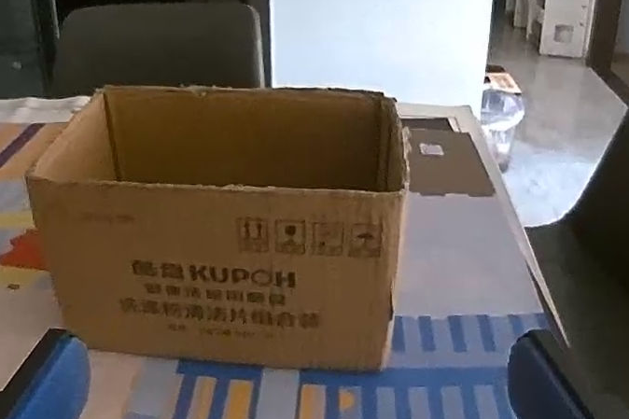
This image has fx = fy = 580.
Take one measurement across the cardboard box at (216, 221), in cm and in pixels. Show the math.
Real size: about 20.3 cm
Opposite edges: (212, 359), (220, 90)
Size in the image = sqrt((220 - 212)^2 + (359 - 90)^2) = 269 px
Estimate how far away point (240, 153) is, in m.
0.464
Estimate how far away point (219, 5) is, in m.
0.922
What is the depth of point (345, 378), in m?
0.381
